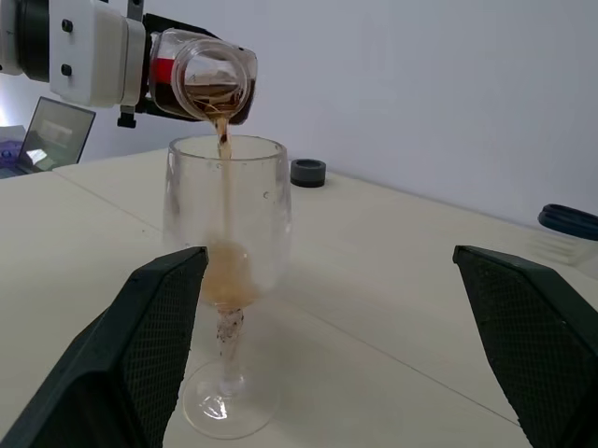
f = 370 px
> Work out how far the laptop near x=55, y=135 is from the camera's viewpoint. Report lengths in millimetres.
approximately 941 millimetres
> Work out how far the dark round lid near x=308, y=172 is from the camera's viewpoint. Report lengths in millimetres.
approximately 652 millimetres
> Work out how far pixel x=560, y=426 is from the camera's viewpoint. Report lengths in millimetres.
approximately 64 millimetres
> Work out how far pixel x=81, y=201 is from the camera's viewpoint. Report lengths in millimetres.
approximately 536 millimetres
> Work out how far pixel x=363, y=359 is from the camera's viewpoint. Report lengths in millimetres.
approximately 285 millimetres
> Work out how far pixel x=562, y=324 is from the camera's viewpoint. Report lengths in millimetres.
approximately 63 millimetres
